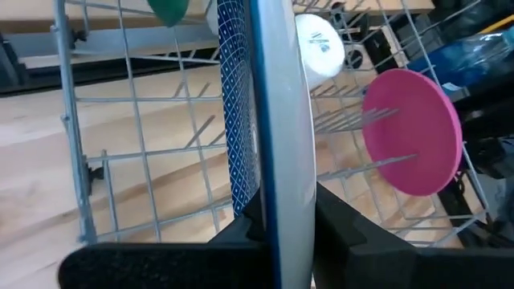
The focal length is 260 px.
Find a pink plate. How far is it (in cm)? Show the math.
Pixel: (420, 132)
Opposite edges: (410, 71), (414, 195)
Size in pixels = √((414 - 410)² + (195 - 71)²) = 124 px
Actual size ≈ 18.2 cm
Depth = focal length × actual size / size in pixels = 260 × 18.2 / 124 = 38.2 cm
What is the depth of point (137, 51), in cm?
34.9
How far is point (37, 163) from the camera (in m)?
0.27
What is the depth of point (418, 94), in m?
0.36
